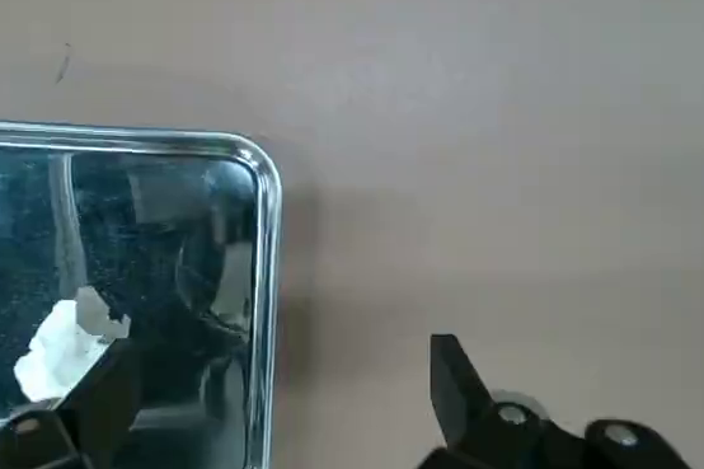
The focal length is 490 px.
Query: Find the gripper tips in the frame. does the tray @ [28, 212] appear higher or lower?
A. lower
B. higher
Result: B. higher
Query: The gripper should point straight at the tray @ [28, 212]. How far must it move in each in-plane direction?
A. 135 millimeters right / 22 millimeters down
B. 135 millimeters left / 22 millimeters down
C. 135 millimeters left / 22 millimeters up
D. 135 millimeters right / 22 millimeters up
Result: C. 135 millimeters left / 22 millimeters up
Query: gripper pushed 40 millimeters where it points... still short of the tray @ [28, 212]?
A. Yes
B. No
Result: A. Yes
